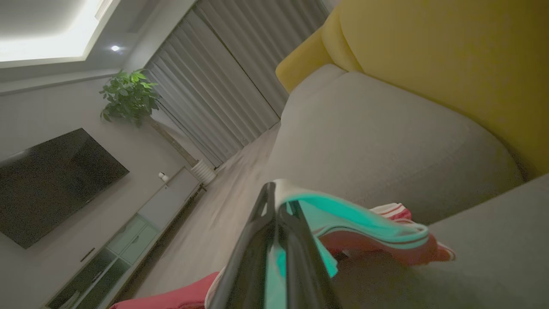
The point at column 181, row 41 or the point at column 61, row 62, which one's closer? The point at column 61, row 62, it seems.
Between the point at column 181, row 41 and the point at column 125, row 170, what's the distance? Around 7.0 ft, point to point.
Estimate depth: the point at column 185, row 77. The depth is 11.4 ft.
Along the viewing direction, how far away is the point at column 116, row 143? 8.9 ft from the camera.
Let me know the depth of the point at column 185, row 198. The depth is 9.1 ft.
From the camera, how far is the point at column 125, row 170? Somewhere near 8.5 ft.
Tell me the distance from the camera to the point at column 48, row 72. I'd estimate 8.0 ft.
